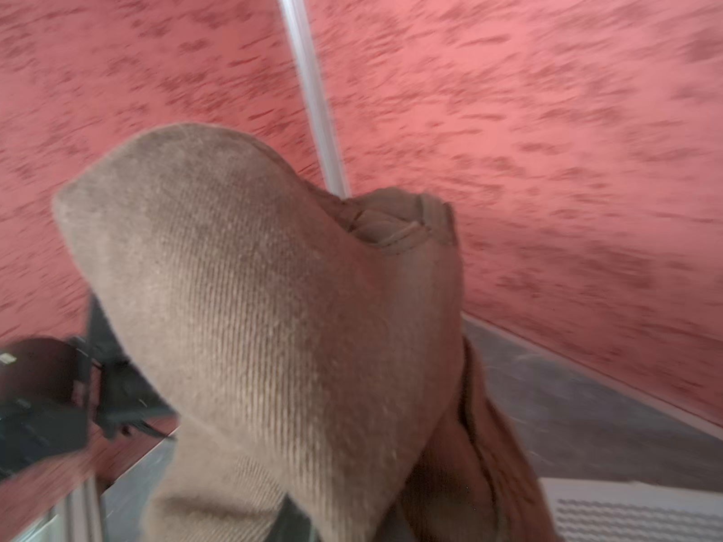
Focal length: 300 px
> Tell me the distance from the camera to the spot at pixel 44,193.
Its depth is about 39.4 cm.
> depth of the spot at pixel 9,375
Somewhere near 18.3 cm.
> Determine the distance from the spot at pixel 663,108 to the spot at pixel 561,94.
Somewhere around 9.0 cm.
> Are the camera and the spot at pixel 663,108 less than 50 cm apart?
Yes
> Which is further into the scene, the spot at pixel 561,94 or the spot at pixel 631,447?
the spot at pixel 631,447
